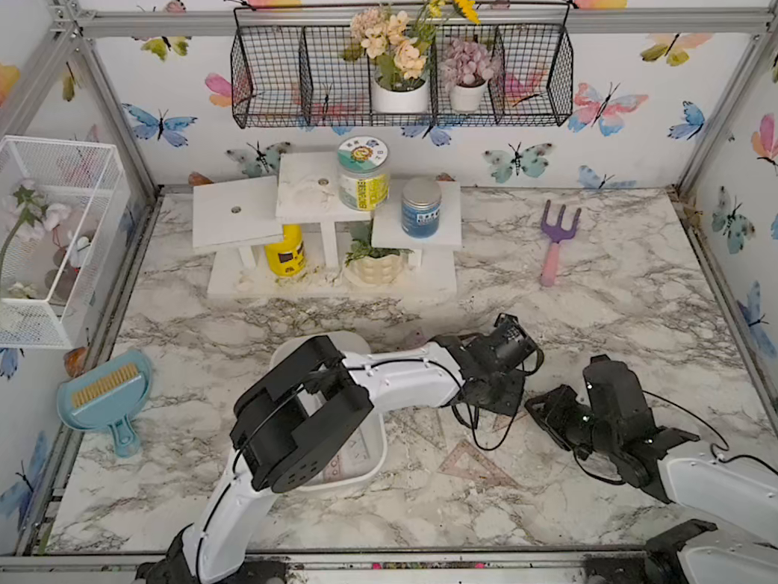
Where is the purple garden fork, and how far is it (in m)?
(558, 232), 1.164 m
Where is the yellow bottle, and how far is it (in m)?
(287, 257), 1.025 m
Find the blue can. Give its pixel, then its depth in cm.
(421, 196), 89.8 cm
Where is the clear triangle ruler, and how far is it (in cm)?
(428, 421), 90.8 cm
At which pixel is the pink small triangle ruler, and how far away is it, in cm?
(496, 474), 85.6 cm
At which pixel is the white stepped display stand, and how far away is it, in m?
(287, 231), 0.979 m
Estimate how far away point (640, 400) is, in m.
0.700
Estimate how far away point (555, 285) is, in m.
1.078
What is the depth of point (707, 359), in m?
0.979
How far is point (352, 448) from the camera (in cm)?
87.6
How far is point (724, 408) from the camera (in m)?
0.922
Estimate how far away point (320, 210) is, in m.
0.891
